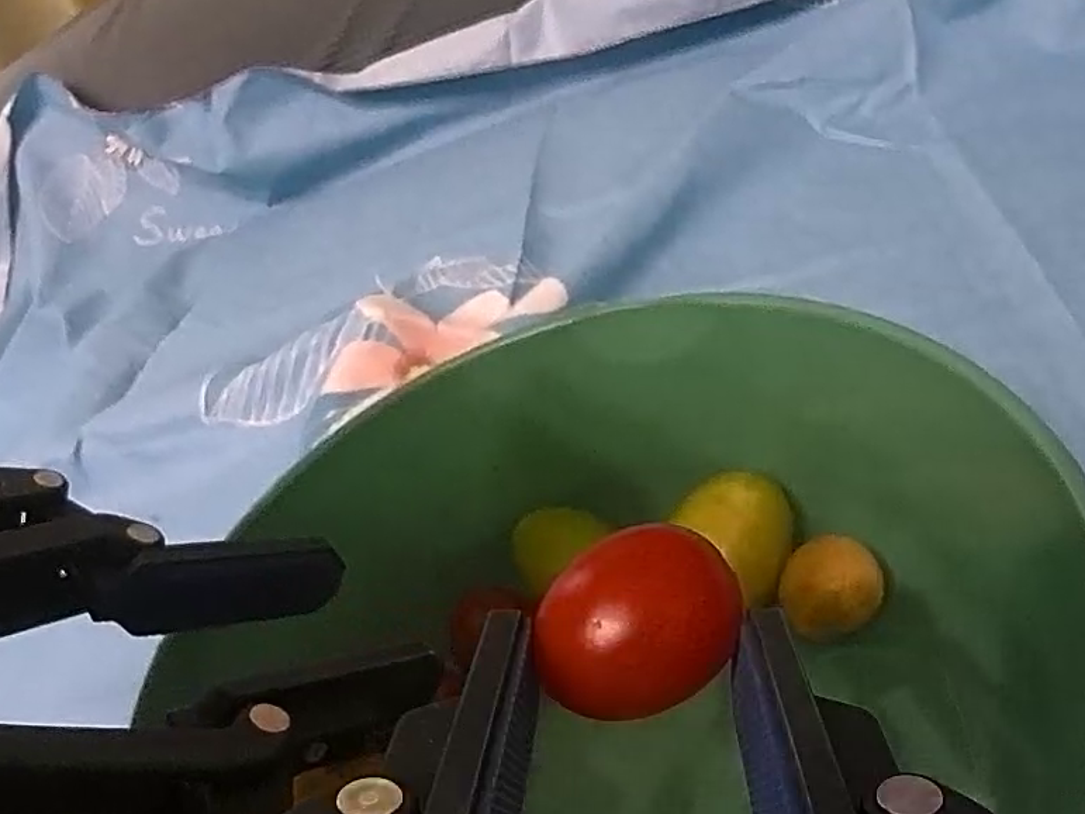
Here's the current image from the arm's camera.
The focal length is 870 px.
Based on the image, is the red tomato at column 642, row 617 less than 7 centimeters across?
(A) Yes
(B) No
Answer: A
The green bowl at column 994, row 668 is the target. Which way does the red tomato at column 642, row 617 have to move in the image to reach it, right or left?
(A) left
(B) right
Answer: B
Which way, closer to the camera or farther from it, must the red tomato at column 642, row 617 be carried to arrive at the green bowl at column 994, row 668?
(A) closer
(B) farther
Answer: B
